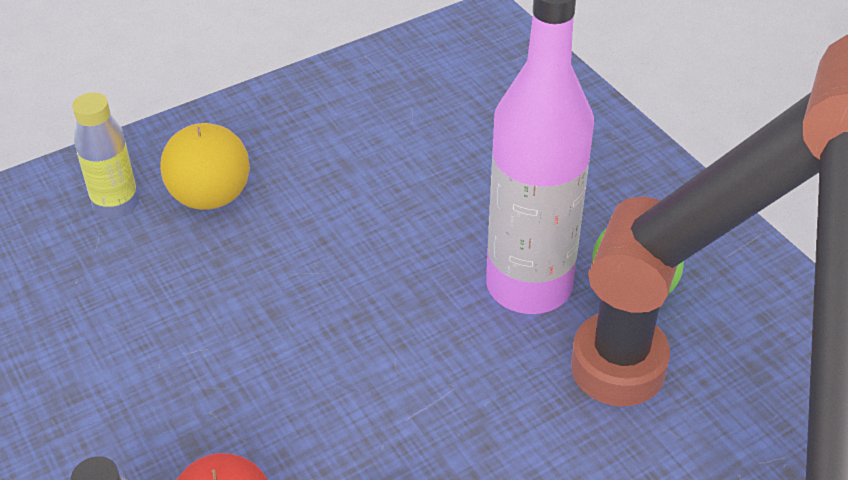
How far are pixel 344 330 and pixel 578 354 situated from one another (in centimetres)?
19.9

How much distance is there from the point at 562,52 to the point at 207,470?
1.269ft

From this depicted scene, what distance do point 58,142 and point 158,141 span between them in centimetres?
119.2

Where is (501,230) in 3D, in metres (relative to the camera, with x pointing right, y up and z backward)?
(0.063, 0.008, -0.983)

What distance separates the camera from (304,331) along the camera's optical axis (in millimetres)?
1025

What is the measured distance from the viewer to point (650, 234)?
0.85 meters

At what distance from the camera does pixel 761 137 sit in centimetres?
77.3

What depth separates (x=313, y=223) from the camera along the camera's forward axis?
1113 mm

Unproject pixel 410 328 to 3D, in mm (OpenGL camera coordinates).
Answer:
(-11, -75, -1026)

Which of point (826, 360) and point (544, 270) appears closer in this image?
point (826, 360)

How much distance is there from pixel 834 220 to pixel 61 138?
6.077 ft

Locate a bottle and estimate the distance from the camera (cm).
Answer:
(103, 157), 106.5 cm

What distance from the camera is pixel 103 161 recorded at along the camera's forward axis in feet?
3.50

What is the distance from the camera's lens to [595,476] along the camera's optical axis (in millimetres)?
925

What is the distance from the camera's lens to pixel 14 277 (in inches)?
42.04

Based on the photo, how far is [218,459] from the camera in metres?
0.86

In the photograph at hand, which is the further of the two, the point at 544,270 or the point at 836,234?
the point at 544,270

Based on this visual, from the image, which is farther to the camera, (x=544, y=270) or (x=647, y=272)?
(x=544, y=270)
